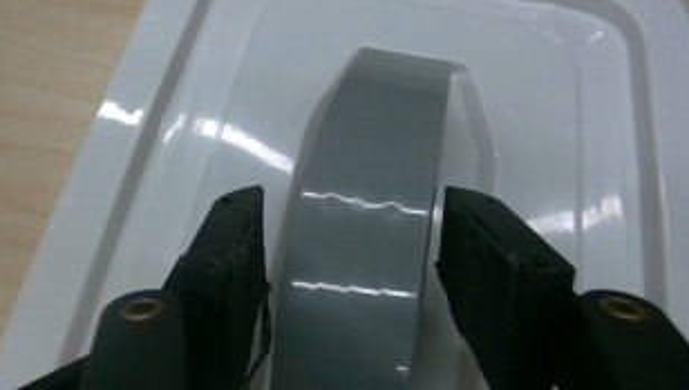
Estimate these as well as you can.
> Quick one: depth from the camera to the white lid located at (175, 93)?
Around 0.149 m
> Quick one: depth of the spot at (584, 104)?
Around 0.154 m
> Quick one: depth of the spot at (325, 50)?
Around 0.157 m
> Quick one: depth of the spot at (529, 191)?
Around 0.143 m
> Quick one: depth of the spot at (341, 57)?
Around 0.156 m
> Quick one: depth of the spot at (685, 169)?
Around 0.142 m
